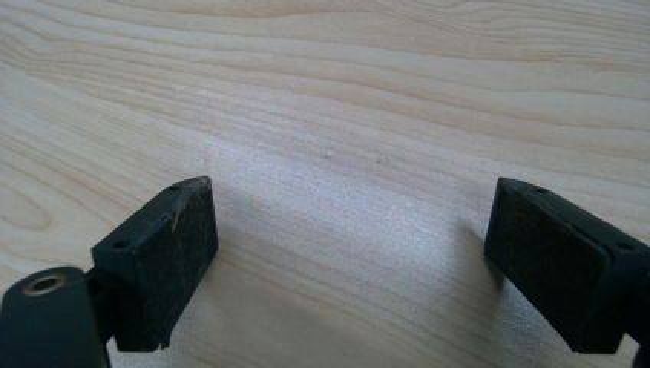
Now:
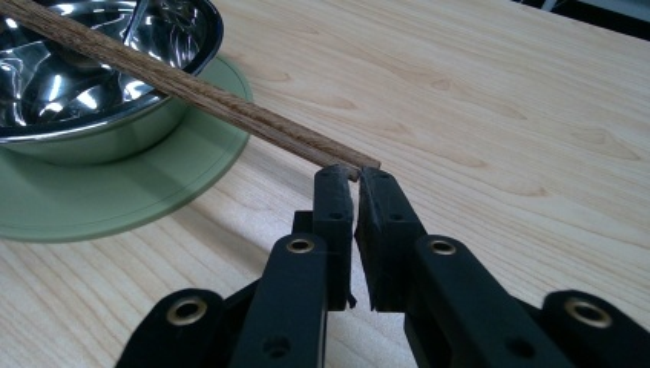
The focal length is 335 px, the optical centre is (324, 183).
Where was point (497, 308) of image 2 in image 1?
on the gripper
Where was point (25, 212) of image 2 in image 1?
out of view
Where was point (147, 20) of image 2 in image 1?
out of view
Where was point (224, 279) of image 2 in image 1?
out of view
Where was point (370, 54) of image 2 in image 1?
out of view
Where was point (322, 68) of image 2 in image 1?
out of view
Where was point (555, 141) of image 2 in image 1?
out of view
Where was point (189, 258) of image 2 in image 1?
out of view
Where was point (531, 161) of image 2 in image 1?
out of view
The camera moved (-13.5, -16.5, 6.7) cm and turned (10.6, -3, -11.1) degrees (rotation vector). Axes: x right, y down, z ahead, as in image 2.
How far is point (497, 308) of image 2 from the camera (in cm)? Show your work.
Same point in image 1: it moves with the camera, so can't triangulate
Depth by eye ≈ 5.3 cm
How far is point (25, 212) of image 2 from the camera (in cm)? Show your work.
Same point in image 1: out of view, so can't triangulate
Depth by eye ≈ 14.7 cm
